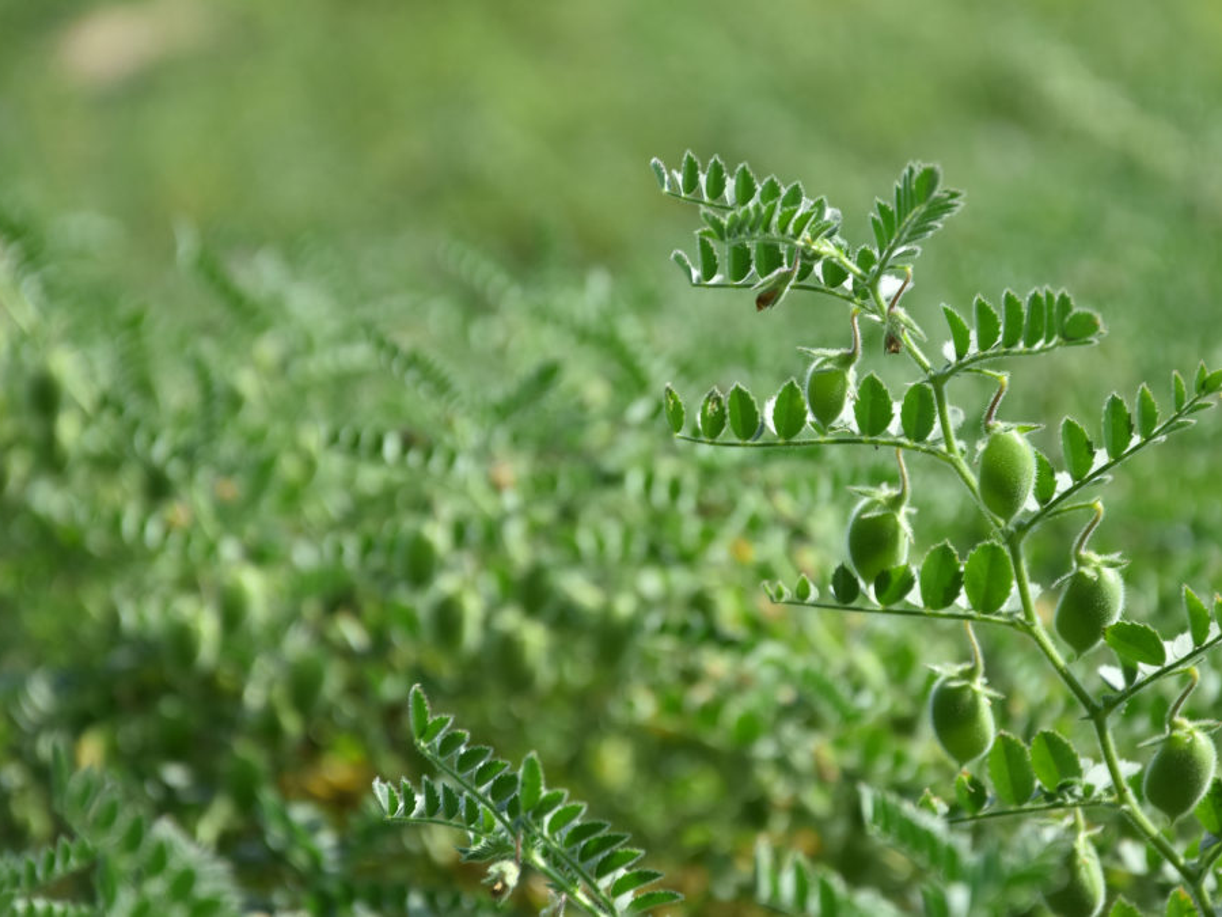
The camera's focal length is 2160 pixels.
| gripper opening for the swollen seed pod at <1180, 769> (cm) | 1.5 |
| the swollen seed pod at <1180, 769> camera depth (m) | 0.524 |
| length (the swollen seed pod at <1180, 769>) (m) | 0.022 |
